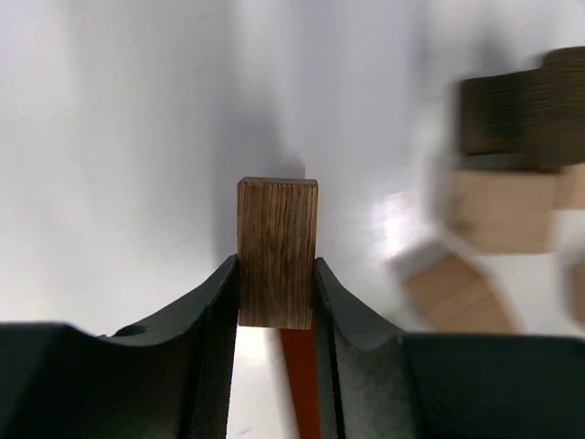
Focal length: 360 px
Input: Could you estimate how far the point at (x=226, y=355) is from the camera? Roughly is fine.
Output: 10 cm.
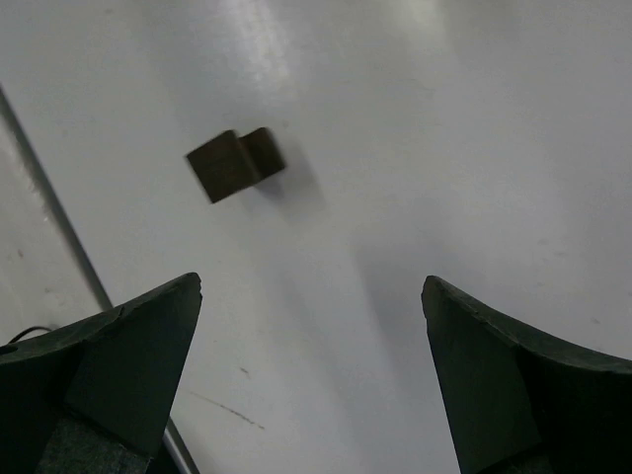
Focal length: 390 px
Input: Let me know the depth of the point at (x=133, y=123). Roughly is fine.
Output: 27 cm.
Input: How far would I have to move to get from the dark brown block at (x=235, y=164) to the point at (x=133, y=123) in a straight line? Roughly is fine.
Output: 12 cm.
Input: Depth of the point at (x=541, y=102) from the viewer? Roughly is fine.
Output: 22 cm.
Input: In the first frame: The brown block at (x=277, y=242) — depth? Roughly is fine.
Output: 13 cm.
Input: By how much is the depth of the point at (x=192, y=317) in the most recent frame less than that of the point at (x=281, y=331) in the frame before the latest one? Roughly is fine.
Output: 3 cm.
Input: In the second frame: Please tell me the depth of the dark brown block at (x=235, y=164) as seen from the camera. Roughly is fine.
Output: 20 cm.
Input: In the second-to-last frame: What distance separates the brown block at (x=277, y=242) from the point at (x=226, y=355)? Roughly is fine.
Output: 4 cm.
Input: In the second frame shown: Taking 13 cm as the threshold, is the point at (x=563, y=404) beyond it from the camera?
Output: No.
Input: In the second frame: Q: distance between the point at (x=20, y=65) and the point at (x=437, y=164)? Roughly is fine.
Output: 30 cm.
